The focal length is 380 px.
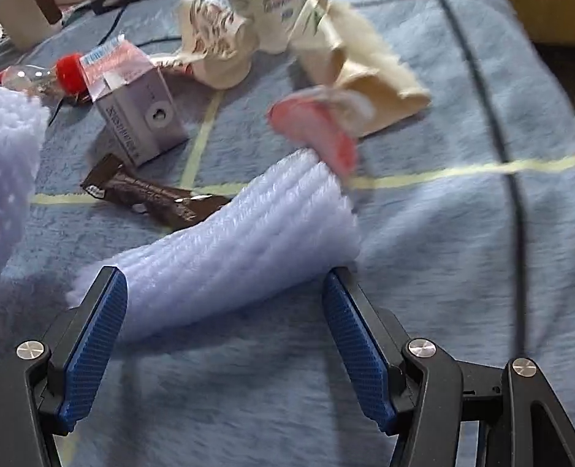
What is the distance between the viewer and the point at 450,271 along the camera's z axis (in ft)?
0.410

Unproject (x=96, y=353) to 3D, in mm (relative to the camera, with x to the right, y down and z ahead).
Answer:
(-47, 33, 85)

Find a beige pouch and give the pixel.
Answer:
[352,63]

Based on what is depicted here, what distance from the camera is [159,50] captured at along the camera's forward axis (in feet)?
0.837

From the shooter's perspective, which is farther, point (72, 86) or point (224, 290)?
point (72, 86)

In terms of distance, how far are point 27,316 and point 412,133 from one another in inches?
8.05

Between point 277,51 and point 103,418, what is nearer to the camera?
point 103,418

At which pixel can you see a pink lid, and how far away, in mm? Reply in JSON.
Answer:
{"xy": [315, 130], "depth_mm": 140}

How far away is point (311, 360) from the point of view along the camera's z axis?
12.0 centimetres

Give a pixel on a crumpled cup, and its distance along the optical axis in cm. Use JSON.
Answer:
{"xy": [211, 38], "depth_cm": 19.8}

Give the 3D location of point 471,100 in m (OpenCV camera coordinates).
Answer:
(0.094, -0.061, 0.165)

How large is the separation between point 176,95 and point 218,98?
0.033m

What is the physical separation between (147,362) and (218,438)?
38mm

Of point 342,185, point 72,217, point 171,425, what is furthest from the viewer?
point 72,217

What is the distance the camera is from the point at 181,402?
116 millimetres

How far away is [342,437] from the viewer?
10.7 cm

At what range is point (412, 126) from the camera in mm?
167

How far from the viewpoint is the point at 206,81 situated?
19.7 centimetres

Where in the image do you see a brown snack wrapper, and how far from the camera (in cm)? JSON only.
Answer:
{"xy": [150, 198], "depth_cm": 17.0}

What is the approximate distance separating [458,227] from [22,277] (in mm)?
207

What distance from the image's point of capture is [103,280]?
0.102 metres
